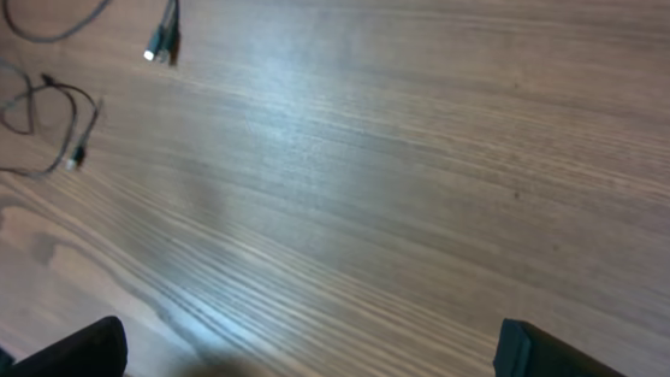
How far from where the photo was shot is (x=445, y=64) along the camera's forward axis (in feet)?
1.068

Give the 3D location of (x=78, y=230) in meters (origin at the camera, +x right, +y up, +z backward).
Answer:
(-0.321, -0.053, -0.472)

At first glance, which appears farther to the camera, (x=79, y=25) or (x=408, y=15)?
(x=79, y=25)

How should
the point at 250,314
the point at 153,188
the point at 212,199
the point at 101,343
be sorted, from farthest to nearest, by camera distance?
the point at 153,188, the point at 212,199, the point at 250,314, the point at 101,343

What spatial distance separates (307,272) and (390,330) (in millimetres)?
89

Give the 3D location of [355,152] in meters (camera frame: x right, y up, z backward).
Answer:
(0.018, 0.032, -0.348)

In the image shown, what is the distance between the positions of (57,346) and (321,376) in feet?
1.017

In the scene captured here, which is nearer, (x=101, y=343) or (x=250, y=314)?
(x=101, y=343)

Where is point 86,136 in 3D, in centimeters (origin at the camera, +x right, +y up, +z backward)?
(-31.3, 6.5, -47.6)

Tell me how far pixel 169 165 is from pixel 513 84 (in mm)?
346

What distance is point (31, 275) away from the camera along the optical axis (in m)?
0.501

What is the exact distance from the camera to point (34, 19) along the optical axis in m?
0.531

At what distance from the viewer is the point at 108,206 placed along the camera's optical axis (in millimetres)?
454

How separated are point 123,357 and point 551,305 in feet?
0.952

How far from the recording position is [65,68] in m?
0.499

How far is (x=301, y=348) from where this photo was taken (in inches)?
13.98

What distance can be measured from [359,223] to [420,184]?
0.062m

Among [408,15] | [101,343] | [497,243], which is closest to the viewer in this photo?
[101,343]

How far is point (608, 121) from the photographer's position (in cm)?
28.3

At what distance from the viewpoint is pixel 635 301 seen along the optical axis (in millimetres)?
270

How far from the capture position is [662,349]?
263 millimetres

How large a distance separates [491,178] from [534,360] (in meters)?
0.242

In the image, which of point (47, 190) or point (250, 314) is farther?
point (47, 190)
